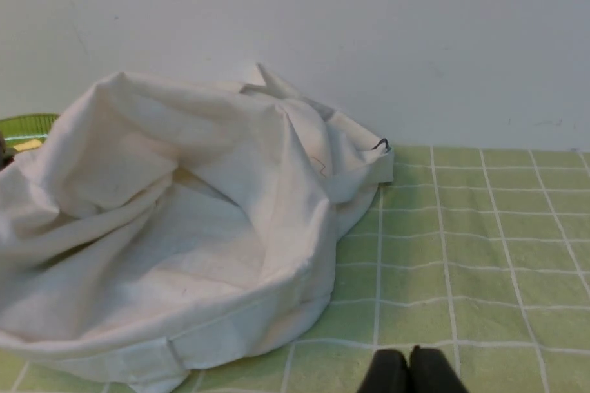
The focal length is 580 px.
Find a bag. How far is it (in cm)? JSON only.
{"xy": [155, 228], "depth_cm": 38.9}
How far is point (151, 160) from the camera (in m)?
0.360
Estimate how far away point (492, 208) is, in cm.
45.8
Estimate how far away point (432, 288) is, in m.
0.372
